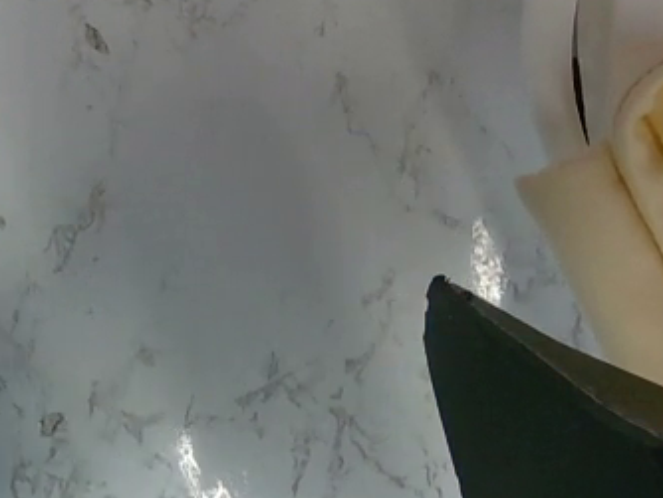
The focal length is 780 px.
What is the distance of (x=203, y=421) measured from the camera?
0.29 meters

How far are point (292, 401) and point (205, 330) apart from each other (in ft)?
0.14

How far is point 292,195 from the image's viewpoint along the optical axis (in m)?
0.28

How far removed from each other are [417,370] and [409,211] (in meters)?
0.06

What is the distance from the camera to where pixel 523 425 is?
0.11 metres

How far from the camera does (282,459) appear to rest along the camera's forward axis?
0.962 feet

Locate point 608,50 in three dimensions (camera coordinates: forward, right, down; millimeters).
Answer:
(181, 61, -45)

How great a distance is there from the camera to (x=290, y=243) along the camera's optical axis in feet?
0.92

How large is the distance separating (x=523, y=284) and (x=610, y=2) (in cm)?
11.8

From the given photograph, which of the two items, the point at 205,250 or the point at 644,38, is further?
the point at 205,250

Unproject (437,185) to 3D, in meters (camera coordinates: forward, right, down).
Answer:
(0.273, 0.035, -0.022)

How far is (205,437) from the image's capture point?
0.29m

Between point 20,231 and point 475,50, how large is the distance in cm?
17.9

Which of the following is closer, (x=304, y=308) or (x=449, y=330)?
(x=449, y=330)

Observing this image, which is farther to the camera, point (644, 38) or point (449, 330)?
point (644, 38)

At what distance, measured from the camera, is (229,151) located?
10.88 inches

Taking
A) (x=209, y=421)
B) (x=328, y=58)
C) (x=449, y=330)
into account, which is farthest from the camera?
(x=209, y=421)

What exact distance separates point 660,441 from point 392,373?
0.20 metres

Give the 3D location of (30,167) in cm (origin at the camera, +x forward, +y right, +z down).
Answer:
(28.2, -11.5, -3.1)

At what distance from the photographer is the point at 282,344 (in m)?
0.29

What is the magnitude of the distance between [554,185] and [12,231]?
208 millimetres

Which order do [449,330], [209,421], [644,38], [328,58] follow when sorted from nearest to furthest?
[449,330] < [644,38] < [328,58] < [209,421]

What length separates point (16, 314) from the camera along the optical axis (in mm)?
292
